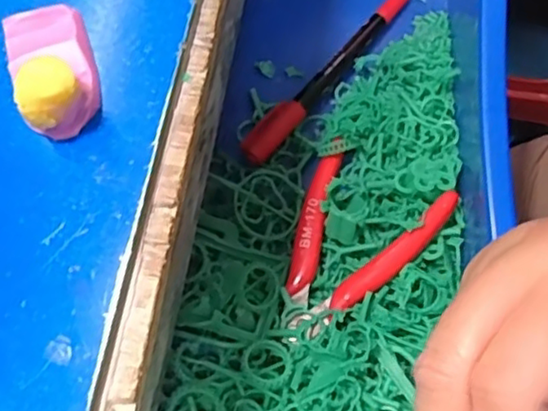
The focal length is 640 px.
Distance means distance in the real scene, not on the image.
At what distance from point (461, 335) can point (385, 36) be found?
0.261m

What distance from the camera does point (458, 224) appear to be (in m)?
0.324

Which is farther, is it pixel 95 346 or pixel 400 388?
pixel 400 388

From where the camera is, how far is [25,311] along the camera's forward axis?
19.2 cm

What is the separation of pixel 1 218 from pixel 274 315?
14.8 centimetres

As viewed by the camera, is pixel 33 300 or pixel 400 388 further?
pixel 400 388

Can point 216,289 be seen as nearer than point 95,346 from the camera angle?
No

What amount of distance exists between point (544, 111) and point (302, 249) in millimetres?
664

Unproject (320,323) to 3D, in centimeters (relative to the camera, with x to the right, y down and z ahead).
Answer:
(2.4, 5.8, 30.9)

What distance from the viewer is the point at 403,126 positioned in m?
0.349

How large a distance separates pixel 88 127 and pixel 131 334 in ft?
0.219

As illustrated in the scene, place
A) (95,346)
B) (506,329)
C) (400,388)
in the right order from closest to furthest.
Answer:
(506,329) → (95,346) → (400,388)

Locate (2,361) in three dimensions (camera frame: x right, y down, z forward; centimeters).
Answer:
(-7.6, 4.5, 18.8)

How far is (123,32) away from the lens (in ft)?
0.722

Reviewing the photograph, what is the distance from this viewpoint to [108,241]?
196 millimetres

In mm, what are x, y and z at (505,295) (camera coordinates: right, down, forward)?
(55, 21, 143)

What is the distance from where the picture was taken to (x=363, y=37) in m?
0.364

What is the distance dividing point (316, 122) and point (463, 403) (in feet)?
0.777

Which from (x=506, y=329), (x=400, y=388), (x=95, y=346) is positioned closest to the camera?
(x=506, y=329)

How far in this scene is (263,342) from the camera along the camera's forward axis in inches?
11.91

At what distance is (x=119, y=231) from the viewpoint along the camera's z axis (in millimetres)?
197

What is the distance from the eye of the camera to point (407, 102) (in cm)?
35.1
